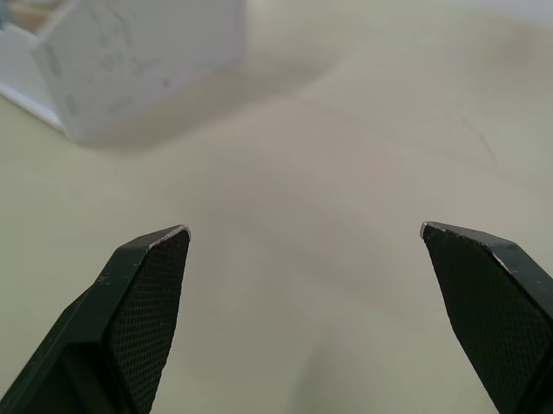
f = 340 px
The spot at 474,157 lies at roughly 255 millimeters from the camera.
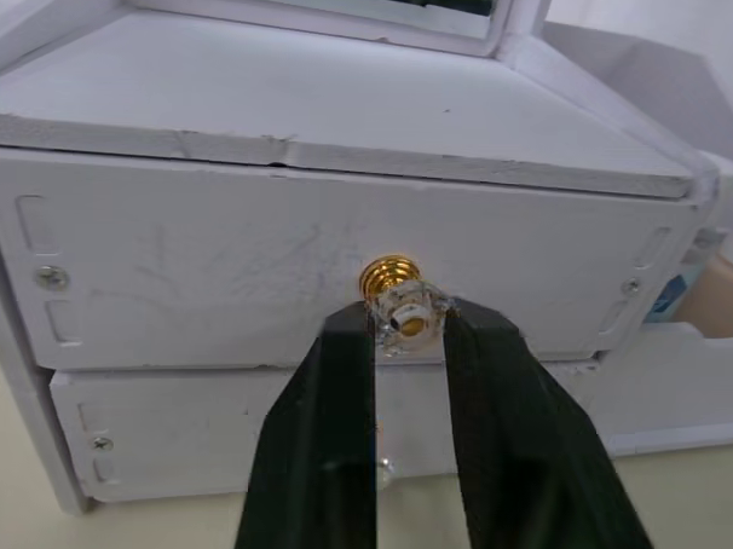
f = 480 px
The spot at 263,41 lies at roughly 162 millimeters from the camera.
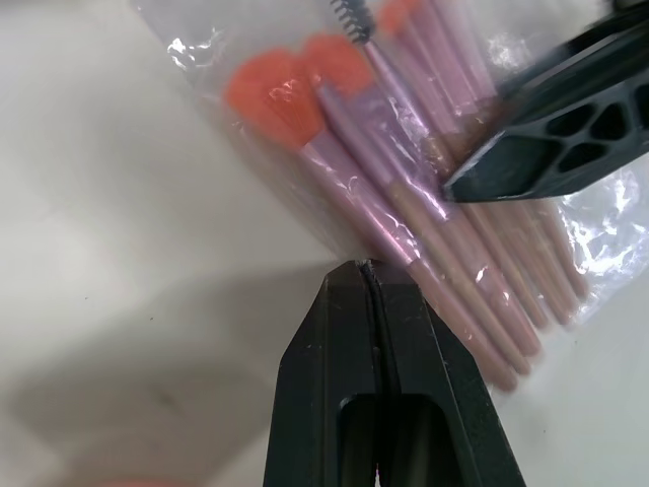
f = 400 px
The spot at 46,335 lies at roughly 76 millimeters from the camera.
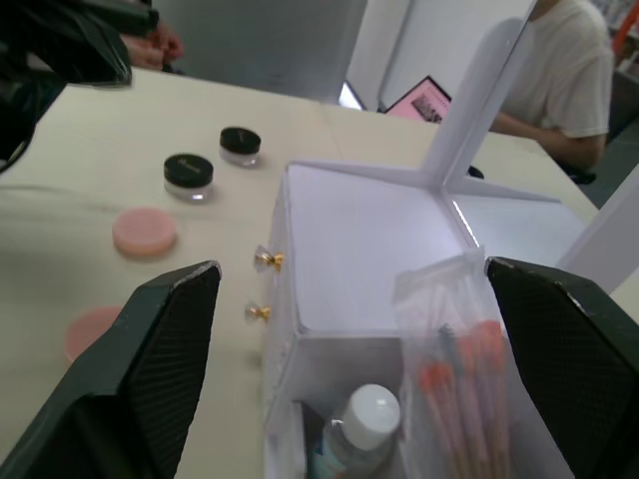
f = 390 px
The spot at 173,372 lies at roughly 69 millimeters from the camera.
